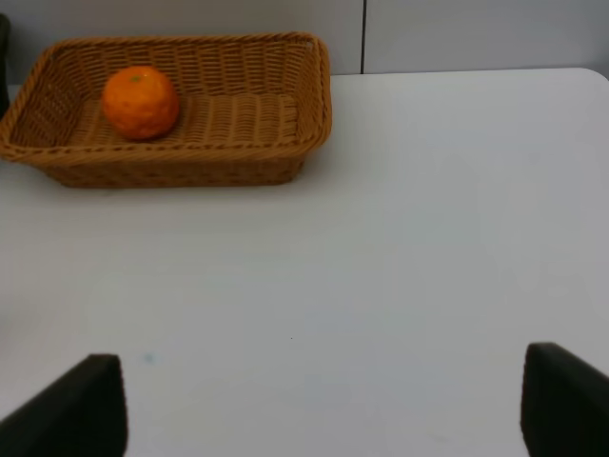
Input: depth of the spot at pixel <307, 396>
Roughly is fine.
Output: 40 cm.
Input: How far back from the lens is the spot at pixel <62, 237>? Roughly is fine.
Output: Close to 52 cm.
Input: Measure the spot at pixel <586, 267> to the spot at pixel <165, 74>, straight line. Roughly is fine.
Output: They're about 45 cm apart.
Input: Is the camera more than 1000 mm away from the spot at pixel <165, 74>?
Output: Nope
